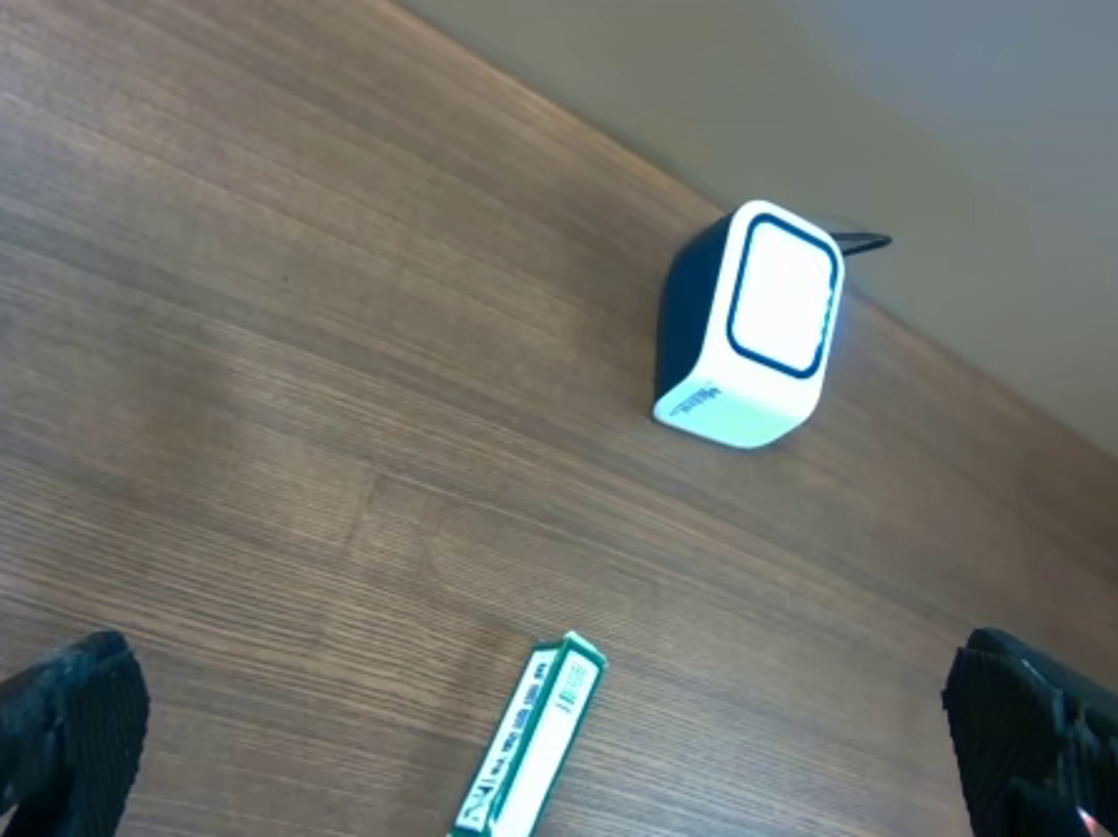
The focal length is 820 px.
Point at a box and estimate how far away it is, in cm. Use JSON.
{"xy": [562, 675], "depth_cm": 36.3}
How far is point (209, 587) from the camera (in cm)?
33.1
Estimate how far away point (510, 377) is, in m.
0.441
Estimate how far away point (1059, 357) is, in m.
0.660
